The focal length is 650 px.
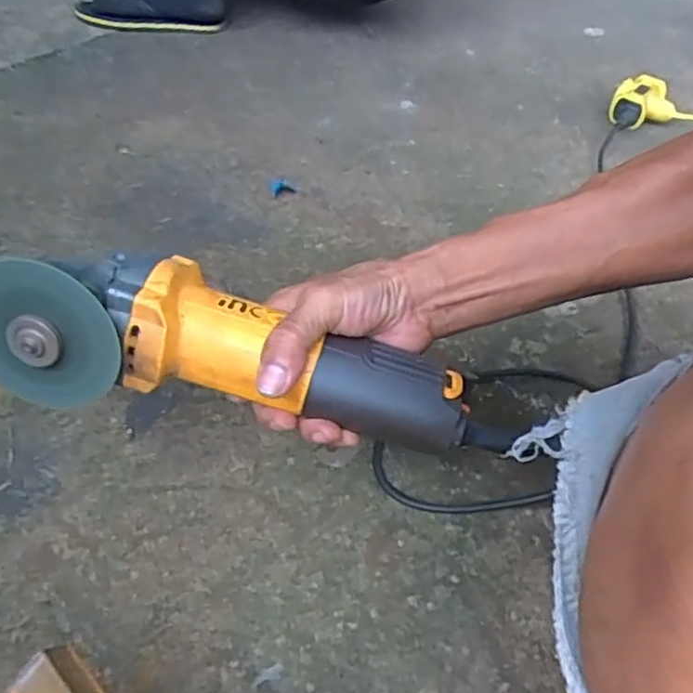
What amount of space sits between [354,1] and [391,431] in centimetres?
90.4

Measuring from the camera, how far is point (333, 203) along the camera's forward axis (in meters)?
0.786

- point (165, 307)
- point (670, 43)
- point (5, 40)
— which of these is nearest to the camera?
point (165, 307)

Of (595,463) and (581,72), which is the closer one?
(595,463)

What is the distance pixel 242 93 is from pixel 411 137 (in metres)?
0.275

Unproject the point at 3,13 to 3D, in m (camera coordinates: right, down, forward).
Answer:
(-0.598, -0.580, 1.112)

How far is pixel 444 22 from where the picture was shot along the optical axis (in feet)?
3.961

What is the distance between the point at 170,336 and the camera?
361 millimetres

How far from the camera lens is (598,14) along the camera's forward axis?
4.238 ft

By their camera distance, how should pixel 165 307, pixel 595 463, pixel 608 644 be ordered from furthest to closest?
pixel 165 307 → pixel 595 463 → pixel 608 644

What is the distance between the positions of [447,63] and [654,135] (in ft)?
1.186

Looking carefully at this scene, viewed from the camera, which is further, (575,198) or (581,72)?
(581,72)

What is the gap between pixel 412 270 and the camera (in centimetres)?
39.2

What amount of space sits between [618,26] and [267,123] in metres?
0.777

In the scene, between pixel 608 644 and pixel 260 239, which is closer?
pixel 608 644

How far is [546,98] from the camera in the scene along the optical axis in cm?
102.6

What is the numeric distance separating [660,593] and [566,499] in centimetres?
5.9

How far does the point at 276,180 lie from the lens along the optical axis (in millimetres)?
788

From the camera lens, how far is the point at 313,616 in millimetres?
459

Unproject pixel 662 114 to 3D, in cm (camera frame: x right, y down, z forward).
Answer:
(46.5, -34.1, 95.5)

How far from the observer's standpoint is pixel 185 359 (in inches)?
14.58

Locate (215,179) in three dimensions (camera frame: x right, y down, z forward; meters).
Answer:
(-0.163, -0.207, 0.801)

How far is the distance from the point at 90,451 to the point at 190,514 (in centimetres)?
10.5
